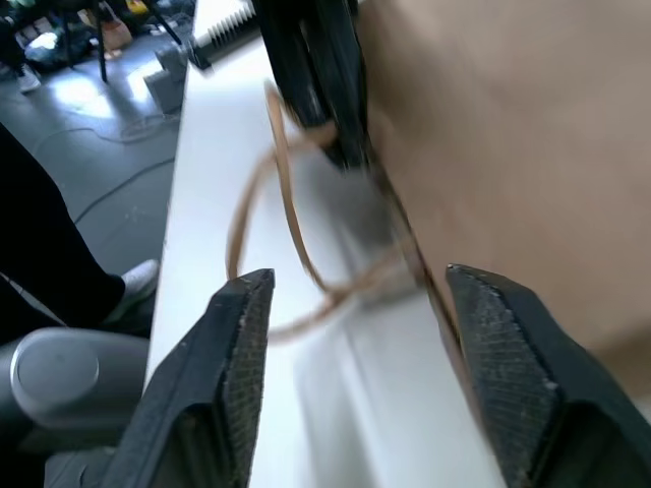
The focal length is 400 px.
Prompt: Estimate how far from the lens the spot at pixel (172, 272) is. [centimetres] Just the number.
Response: 20.8

Prompt: Tell me the distance from the viewpoint to the spot at pixel (228, 29). [centimetres] Just the number.
Response: 18.8

Prompt: Camera distance of the spot at pixel (201, 252)? [centimetres] Just the number.
Response: 21.4

Prompt: Tell me the distance from the viewpoint to the spot at pixel (247, 283). [centimetres] Just the number.
Response: 8.8

Prompt: The spot at pixel (172, 272) and the spot at pixel (80, 442): distance? [centimetres] Just the number.
Response: 22.1

Prompt: Determine the distance from the spot at pixel (330, 397) to the spot at pixel (228, 29). [centimetres] Just the number.
Response: 17.0

Prompt: How far is the spot at pixel (201, 252) from the spot at pixel (525, 379)? [centimetres] Just the number.
Response: 17.7

Prompt: The spot at pixel (525, 379) is how far from the camera? [centimetres] Just the number.
Response: 6.6

